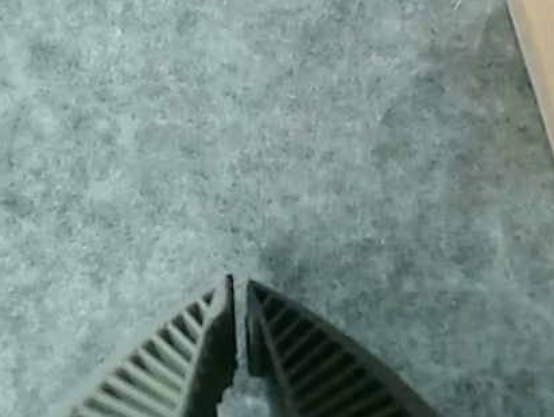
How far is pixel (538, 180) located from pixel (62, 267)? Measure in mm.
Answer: Best guess: 125 mm.
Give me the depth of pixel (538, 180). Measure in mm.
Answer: That's 154 mm.
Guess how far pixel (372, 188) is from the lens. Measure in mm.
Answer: About 157 mm.
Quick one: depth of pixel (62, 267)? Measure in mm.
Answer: It's roughly 160 mm from the lens.
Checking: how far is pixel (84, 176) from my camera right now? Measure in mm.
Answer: That's 165 mm.
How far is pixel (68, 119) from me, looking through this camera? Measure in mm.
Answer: Looks like 168 mm.
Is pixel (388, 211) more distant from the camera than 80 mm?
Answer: yep
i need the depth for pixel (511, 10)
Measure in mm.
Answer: It's about 164 mm away.
